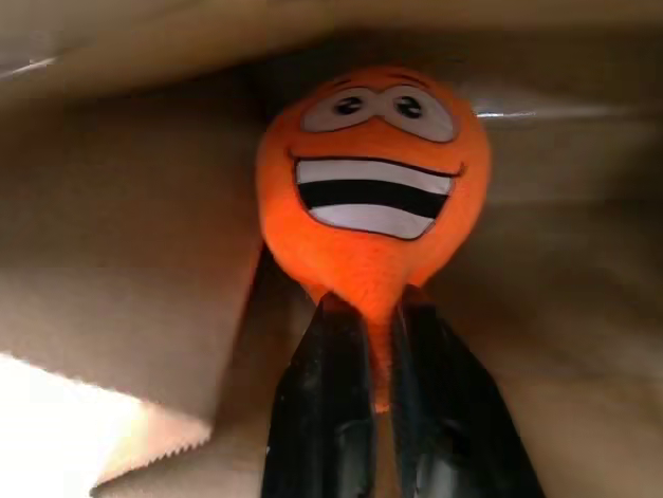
Point to an orange carrot toy, then give the depth in centimetres. Don't guess: give skip if it isn't shown.
(373, 186), 9.4 centimeters
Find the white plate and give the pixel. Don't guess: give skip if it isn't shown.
skip
Tell me how far into the scene the spot at (464, 163) sits, measured from the camera. Answer in centimetres.
roughly 10.6 centimeters
